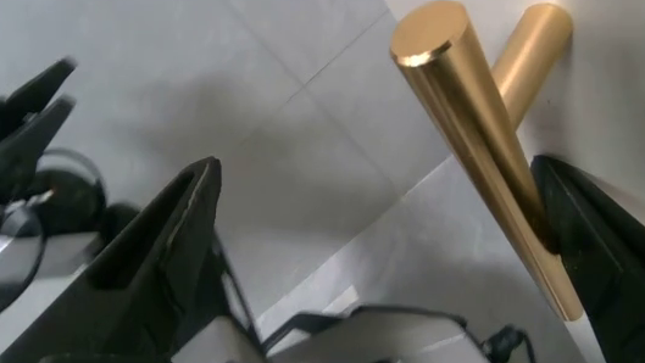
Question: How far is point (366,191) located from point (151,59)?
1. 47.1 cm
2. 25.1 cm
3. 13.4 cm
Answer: 1

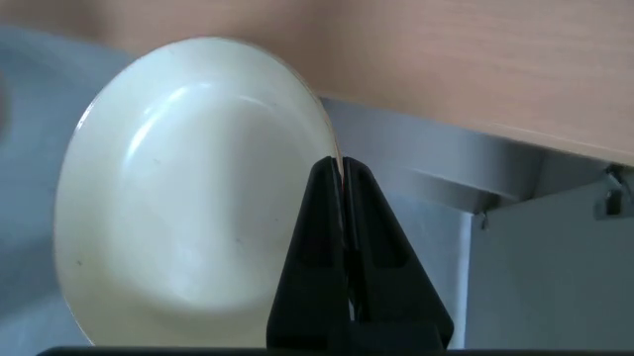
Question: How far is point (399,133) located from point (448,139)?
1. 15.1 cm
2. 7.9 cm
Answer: 2

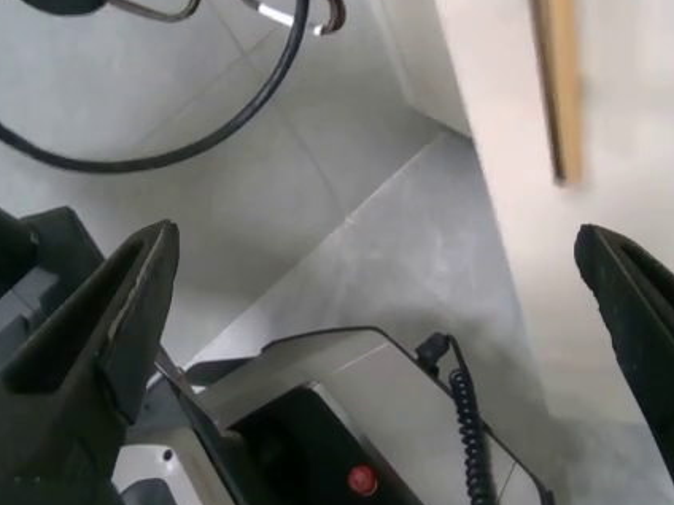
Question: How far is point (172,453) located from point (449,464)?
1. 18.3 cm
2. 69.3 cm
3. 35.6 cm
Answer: 3

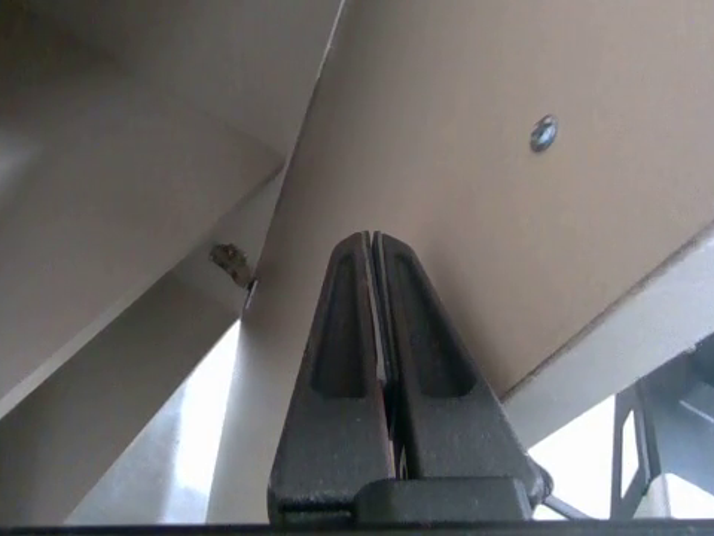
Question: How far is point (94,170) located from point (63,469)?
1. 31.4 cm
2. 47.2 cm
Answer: 1

